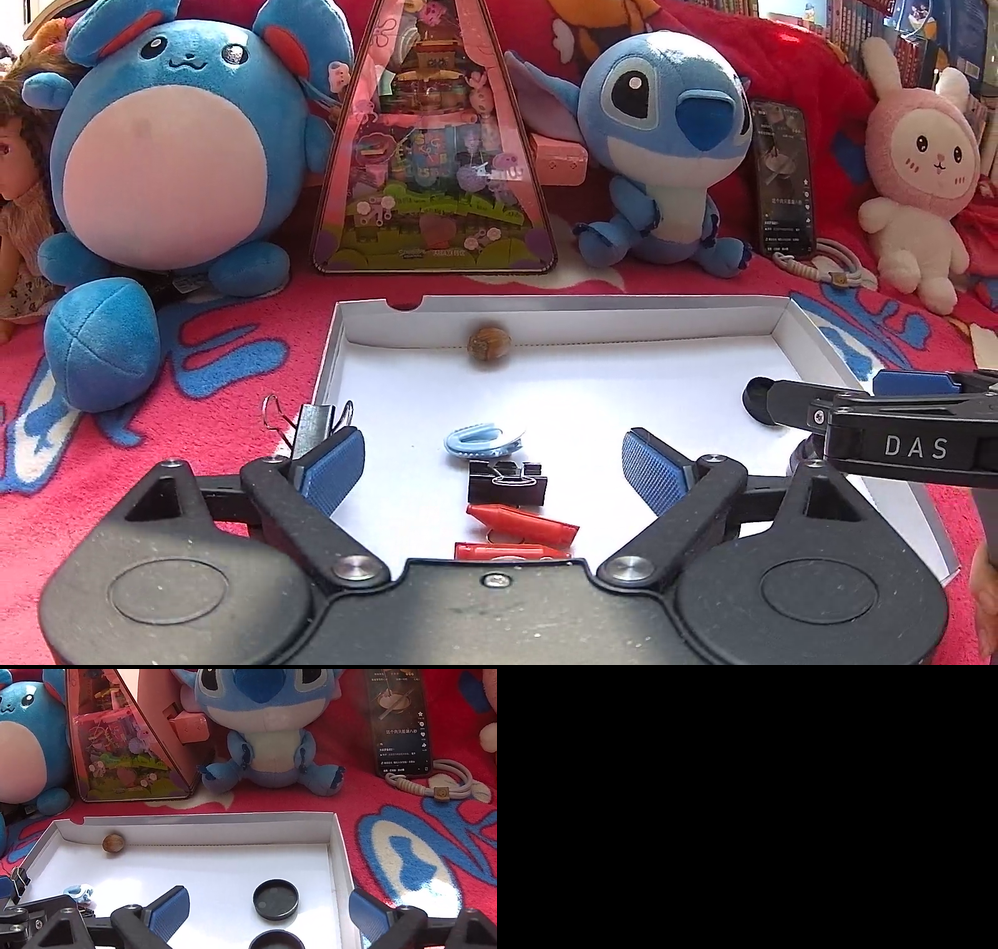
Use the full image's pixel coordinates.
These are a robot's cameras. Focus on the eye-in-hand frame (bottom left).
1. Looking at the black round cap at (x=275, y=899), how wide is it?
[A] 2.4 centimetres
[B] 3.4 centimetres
[B]
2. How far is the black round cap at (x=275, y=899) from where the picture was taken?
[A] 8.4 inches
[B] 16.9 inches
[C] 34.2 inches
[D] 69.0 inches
[A]
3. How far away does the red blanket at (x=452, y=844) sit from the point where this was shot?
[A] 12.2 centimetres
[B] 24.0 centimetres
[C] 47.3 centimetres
[B]
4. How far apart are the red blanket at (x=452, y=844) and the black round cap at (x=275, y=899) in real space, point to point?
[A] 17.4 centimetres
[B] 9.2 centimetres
[A]
